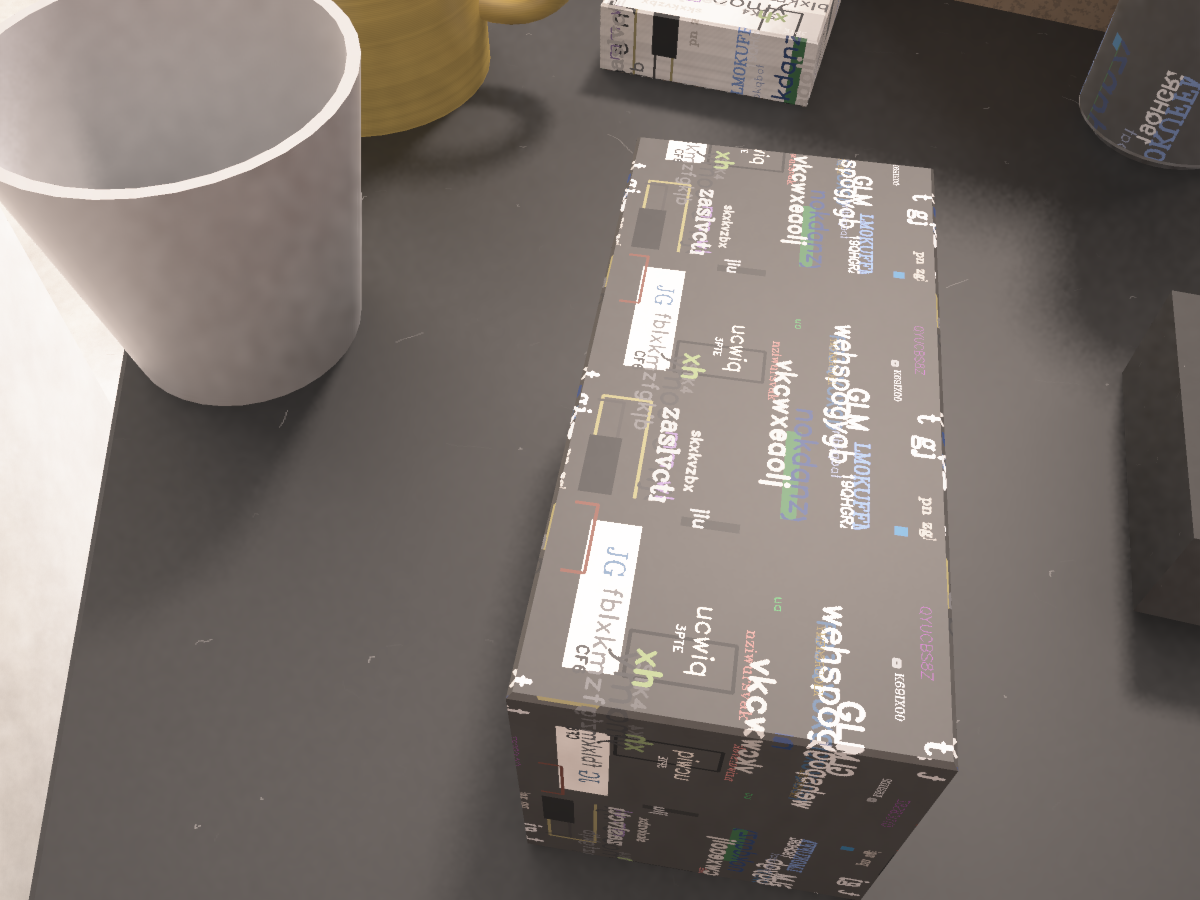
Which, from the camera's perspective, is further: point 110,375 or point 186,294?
point 110,375

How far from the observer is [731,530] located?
165 mm

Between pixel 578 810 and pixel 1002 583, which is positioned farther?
pixel 1002 583

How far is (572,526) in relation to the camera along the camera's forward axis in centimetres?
16.5

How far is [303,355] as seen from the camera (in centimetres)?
26.0

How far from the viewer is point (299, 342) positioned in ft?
0.838

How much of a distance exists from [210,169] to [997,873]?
0.250 metres

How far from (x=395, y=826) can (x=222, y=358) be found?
115 millimetres

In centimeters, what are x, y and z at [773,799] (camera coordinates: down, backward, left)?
(5.4, -16.2, -2.7)

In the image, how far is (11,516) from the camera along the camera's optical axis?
74.4cm

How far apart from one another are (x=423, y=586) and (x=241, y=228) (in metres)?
0.085

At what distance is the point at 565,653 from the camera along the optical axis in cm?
15.2

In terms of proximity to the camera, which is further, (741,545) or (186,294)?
(186,294)

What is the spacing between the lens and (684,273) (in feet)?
0.657

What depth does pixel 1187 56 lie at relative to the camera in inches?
11.68

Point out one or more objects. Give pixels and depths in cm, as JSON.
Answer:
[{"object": "box", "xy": [749, 532], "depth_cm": 16.5}]

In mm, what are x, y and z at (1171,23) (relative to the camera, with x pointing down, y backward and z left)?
(-119, -295, -159)

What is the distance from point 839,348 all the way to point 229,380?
14.9 cm
